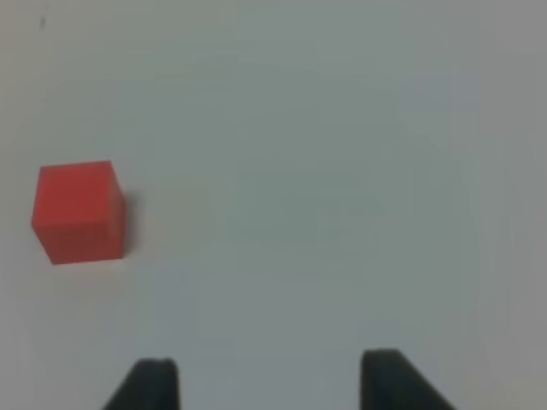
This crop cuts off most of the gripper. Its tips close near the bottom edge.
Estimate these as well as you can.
Can you confirm the jaws are lined up with the red cube near [79, 208] to within 4.8 cm? Reply YES or NO.
Answer:
NO
Depth estimate for the red cube near [79, 208], please. (Unit: centimetres) A rough figure will do. Leave out the unit.
Answer:
38
